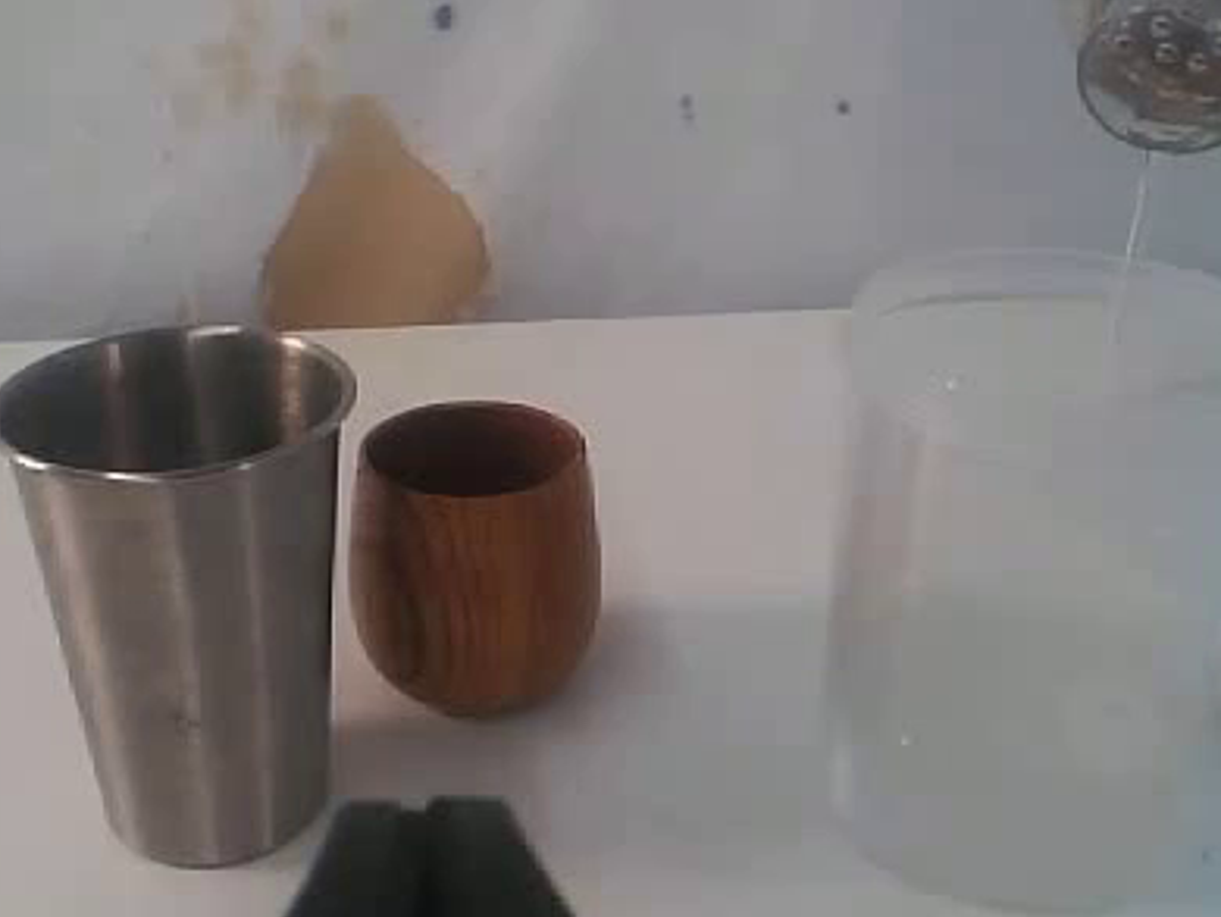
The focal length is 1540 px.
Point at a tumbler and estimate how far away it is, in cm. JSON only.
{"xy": [183, 593], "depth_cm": 35.0}
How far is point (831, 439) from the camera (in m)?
0.62
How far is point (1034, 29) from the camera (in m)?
0.70
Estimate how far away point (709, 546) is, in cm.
55.3
